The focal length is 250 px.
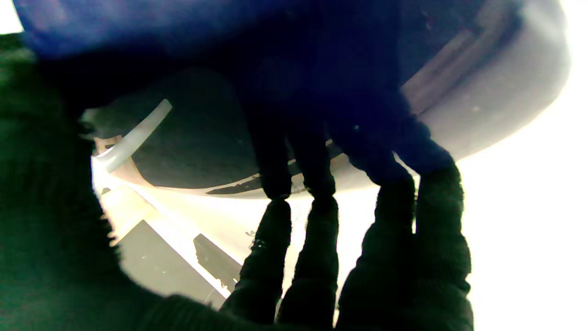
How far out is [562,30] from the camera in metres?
0.07

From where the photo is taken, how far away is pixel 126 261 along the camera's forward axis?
0.59 m

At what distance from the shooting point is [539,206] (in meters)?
0.11

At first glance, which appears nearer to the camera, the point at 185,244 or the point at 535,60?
the point at 535,60

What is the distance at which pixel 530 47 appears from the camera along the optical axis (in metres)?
0.07

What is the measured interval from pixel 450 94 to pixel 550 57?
0.084 ft

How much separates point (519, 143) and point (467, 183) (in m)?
0.03

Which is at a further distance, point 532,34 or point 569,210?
point 569,210

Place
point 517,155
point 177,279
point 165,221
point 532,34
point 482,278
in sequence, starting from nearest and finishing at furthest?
point 532,34 → point 517,155 → point 482,278 → point 177,279 → point 165,221

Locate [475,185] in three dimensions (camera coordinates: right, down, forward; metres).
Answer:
(0.087, 0.009, 0.119)

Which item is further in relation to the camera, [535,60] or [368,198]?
[368,198]

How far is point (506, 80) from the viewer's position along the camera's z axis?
7.8 cm

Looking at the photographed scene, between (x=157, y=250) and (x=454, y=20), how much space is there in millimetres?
683

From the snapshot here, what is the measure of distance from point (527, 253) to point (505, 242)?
1.0cm

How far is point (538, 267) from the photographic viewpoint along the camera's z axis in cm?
12.5

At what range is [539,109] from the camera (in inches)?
3.27

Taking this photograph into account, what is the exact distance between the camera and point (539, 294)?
0.14 m

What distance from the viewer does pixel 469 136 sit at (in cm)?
9.9

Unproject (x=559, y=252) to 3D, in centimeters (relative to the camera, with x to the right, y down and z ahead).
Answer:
(12.4, 3.9, 11.4)

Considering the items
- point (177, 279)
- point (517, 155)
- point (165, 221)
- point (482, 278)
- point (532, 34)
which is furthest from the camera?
point (165, 221)

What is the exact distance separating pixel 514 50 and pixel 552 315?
15.9 centimetres

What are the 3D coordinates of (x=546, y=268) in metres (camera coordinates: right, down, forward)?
(0.127, 0.050, 0.123)
